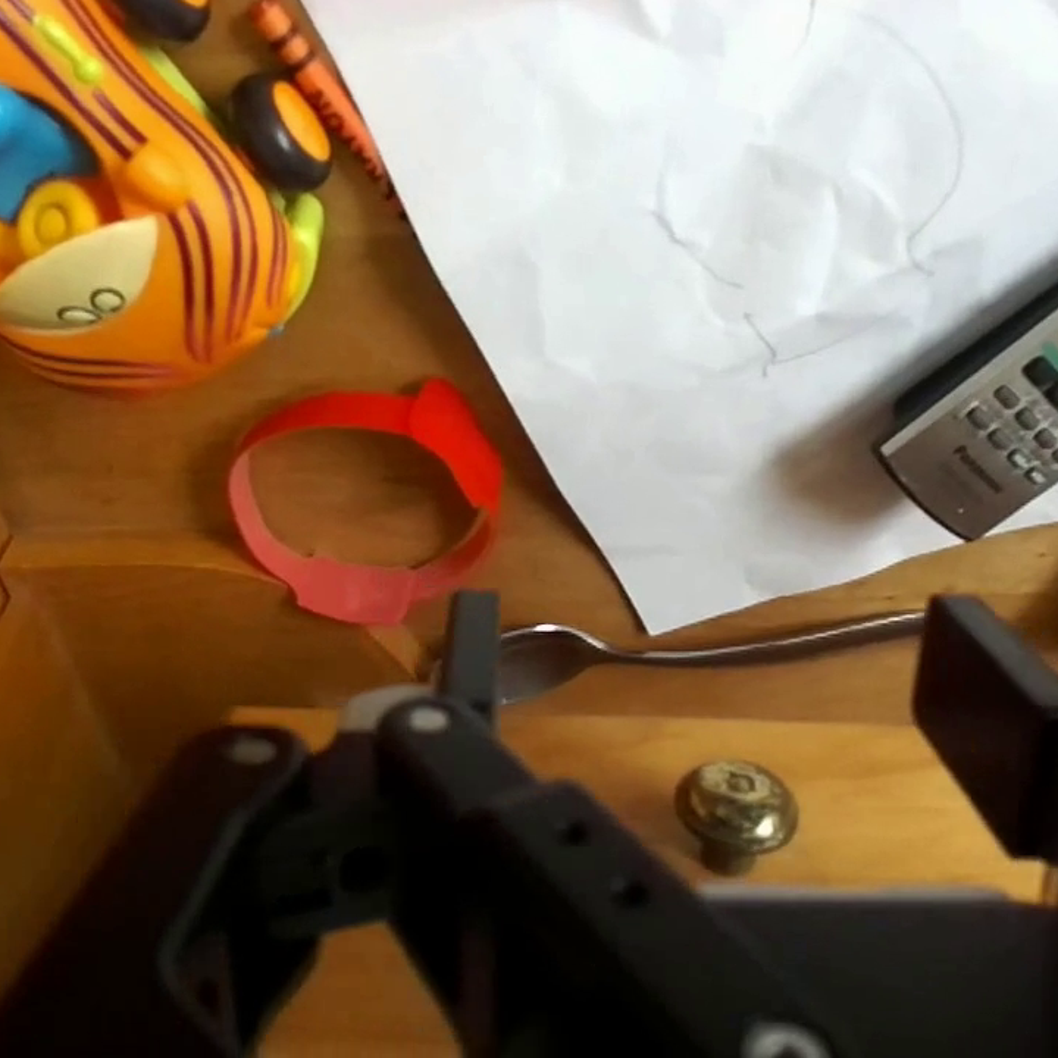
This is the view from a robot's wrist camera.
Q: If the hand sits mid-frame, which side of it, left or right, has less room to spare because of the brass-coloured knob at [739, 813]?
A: right
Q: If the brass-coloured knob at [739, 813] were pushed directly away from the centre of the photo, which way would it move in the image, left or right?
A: right
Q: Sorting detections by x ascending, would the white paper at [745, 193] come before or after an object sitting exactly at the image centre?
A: after
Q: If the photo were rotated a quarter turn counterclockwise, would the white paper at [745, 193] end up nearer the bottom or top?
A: top
